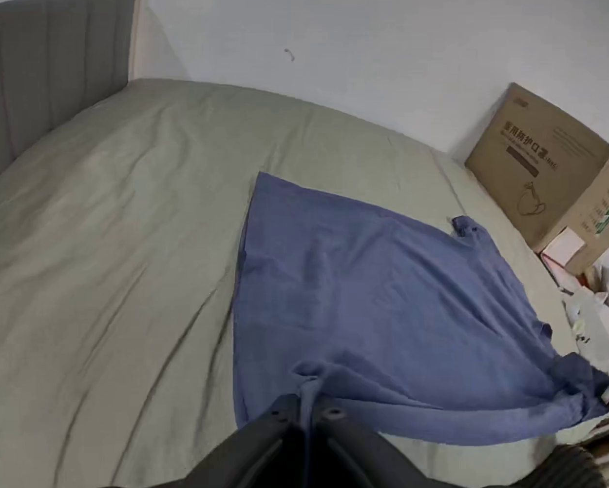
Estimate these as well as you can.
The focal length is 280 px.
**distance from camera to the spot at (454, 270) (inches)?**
17.4 in

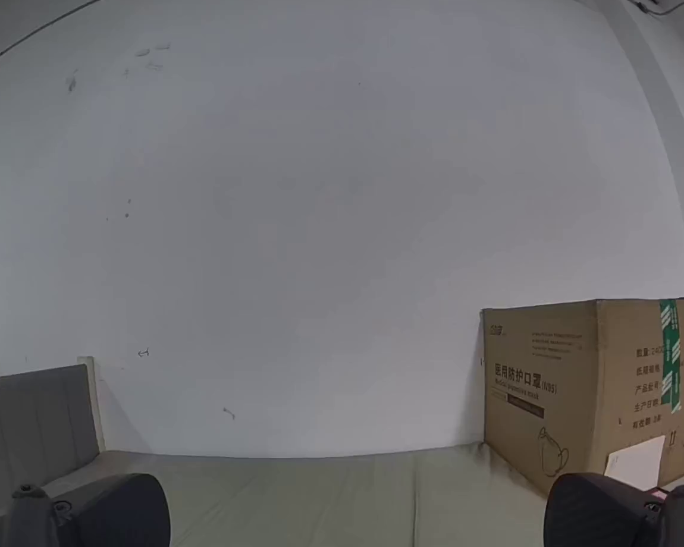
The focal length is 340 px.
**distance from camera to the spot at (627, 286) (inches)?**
45.0 in

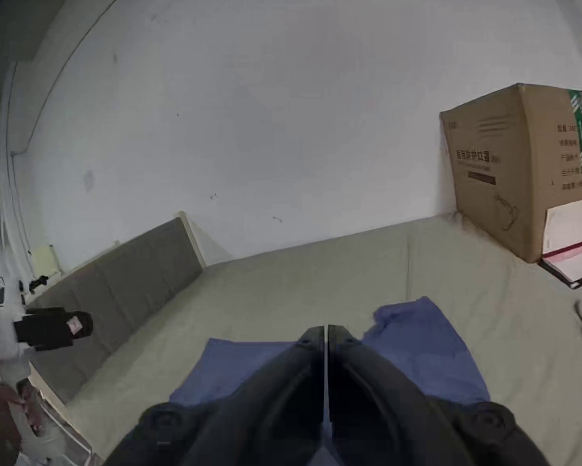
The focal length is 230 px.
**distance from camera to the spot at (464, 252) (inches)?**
23.1 in

